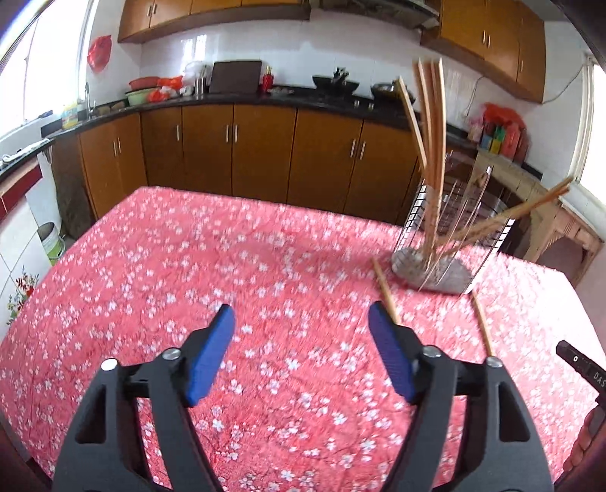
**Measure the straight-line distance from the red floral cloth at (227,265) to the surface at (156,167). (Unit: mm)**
1621 millimeters.

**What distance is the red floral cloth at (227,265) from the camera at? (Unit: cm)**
26.7 centimeters.

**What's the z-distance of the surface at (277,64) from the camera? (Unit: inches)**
54.5 inches.

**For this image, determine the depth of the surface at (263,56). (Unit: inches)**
53.0 inches.

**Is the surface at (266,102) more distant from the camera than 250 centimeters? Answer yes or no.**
No.

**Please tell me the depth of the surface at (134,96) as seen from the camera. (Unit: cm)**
124.7 centimeters.

